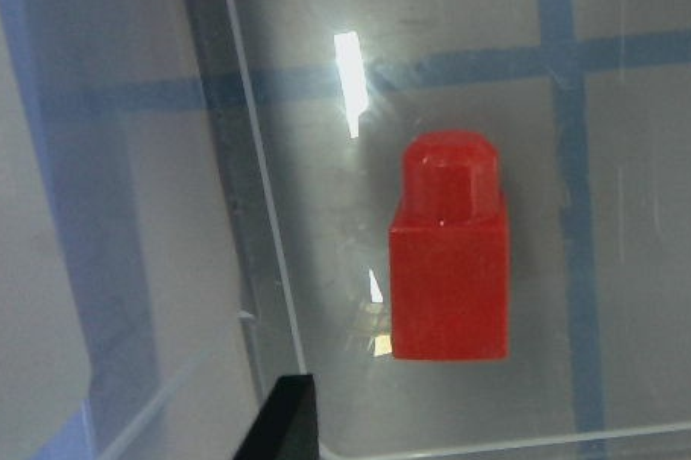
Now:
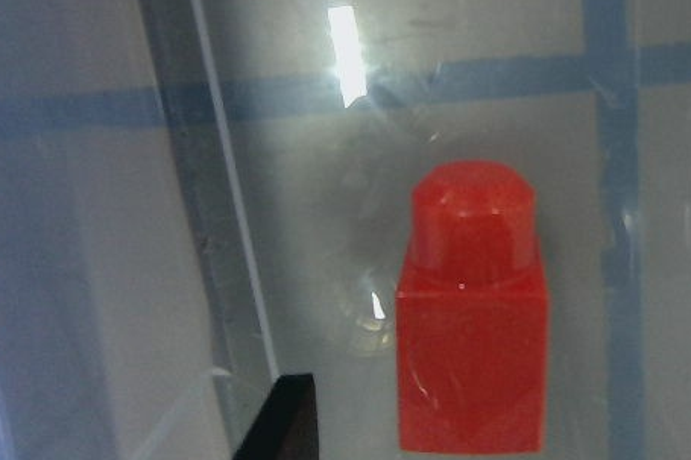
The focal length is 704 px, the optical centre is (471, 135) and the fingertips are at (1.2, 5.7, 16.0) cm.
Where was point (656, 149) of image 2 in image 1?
[602, 124]
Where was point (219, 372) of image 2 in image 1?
[245, 315]
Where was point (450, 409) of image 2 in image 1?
[433, 322]
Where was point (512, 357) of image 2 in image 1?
[481, 278]
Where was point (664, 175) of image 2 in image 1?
[609, 145]
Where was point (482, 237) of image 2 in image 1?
[456, 184]
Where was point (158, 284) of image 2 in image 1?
[199, 236]
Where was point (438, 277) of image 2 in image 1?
[422, 216]
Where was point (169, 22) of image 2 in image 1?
[209, 24]
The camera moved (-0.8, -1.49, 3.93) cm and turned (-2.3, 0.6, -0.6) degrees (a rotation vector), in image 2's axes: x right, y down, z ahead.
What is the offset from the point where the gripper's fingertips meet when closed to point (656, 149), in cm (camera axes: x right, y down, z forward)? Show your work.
In image 1: (602, 124)
Lens distortion: small
Corrected for the turn = (602, 124) rotated by (2.3, -0.6, 0.6) degrees = (595, 97)
Shift in x = 595 - 656 = -61 px
Pixels from centre = 595 - 471 = 124 px
Depth = (focal length · move right - pixels from centre · move ahead) / shift = (704 · (-0.8) - 124 · 3.93) / (-61) = (-563.2 - 487.32) / (-61) = -1050.52 / (-61) = 17.2 cm
Right of the camera = (x - centre x) · depth / focal length = (656 - 471) · 17.2 / 704 = 4.5 cm
Down from the camera = (y - centre y) · depth / focal length = (149 - 135) · 17.2 / 704 = 0.3 cm
Offset = (right, down, depth) - fingertips = (4.5, 0.3, 17.2) - (1.2, 5.7, 16.0) = (3.3, -5.4, 1.2) cm
Would closing now pinch that exact spot? no
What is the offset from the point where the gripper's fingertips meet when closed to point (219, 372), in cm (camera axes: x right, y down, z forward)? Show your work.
In image 1: (245, 315)
Lens distortion: small
Corrected for the turn = (245, 315) rotated by (2.3, -0.6, 0.6) degrees = (237, 283)
Shift in y = 283 - 372 = -89 px
Pixels from centre = 283 - 135 = 148 px
Depth = (focal length · move down - pixels from centre · move ahead) / shift = (704 · (-1.49) - 148 · 3.93) / (-89) = (-1048.96 - 581.64) / (-89) = -1630.6 / (-89) = 18.3 cm
Right of the camera = (x - centre x) · depth / focal length = (219 - 471) · 18.3 / 704 = -6.6 cm
Down from the camera = (y - centre y) · depth / focal length = (372 - 135) · 18.3 / 704 = 6.2 cm
Offset = (right, down, depth) - fingertips = (-6.6, 6.2, 18.3) - (1.2, 5.7, 16.0) = (-7.8, 0.5, 2.3) cm
Would closing now pinch that exact spot? no
